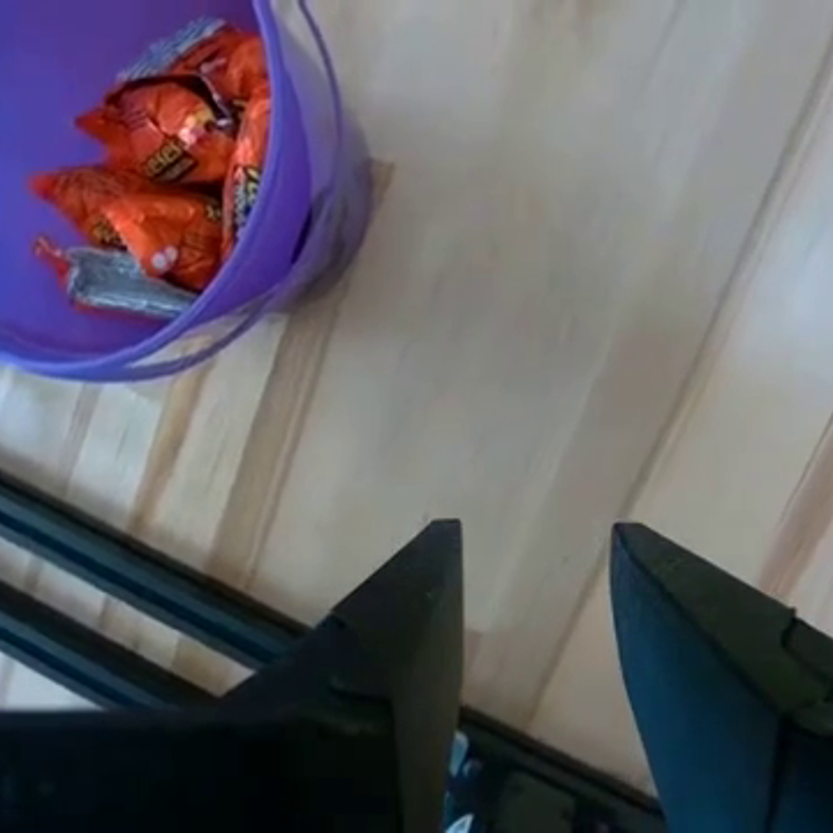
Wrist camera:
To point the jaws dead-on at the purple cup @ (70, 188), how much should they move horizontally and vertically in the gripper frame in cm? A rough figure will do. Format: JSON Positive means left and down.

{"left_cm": 16, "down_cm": -4}

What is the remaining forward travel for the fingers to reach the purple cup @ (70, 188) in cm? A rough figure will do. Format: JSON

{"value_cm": 20}

